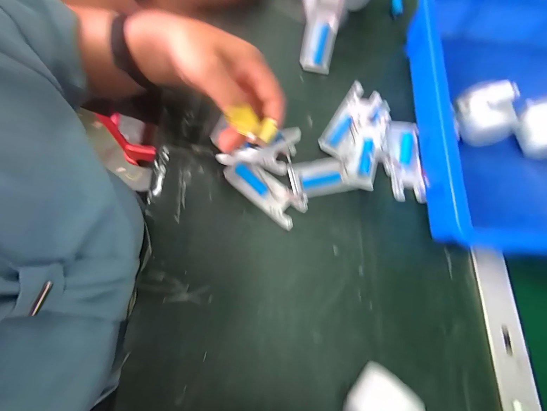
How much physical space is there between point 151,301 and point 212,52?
0.849ft

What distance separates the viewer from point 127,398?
0.872ft

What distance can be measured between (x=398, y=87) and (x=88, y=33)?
0.41 m

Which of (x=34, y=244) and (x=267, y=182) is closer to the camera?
(x=34, y=244)

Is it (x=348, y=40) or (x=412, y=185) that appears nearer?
(x=412, y=185)

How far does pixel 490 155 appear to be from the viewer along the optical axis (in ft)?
1.19

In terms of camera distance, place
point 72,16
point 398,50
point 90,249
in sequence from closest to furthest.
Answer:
point 90,249 → point 72,16 → point 398,50

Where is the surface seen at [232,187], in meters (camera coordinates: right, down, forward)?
(-0.053, -0.024, 0.341)

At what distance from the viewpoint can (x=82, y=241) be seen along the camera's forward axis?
0.23 metres

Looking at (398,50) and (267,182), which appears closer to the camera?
(267,182)

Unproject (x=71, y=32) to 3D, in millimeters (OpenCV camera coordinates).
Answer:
(-209, -178, 274)

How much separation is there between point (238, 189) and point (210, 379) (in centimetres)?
21.6

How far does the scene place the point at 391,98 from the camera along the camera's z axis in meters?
0.41

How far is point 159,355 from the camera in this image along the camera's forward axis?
0.923 ft

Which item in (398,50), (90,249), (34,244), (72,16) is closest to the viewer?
(34,244)

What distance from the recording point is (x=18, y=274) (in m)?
0.19

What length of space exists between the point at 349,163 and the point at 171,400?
332mm

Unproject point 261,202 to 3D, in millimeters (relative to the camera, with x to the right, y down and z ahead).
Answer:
(-15, -3, 334)

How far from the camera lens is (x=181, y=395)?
0.909ft

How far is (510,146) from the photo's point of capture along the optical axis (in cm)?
36.2

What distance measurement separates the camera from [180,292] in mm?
302

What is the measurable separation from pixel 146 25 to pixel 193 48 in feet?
0.23

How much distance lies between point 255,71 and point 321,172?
0.529 ft
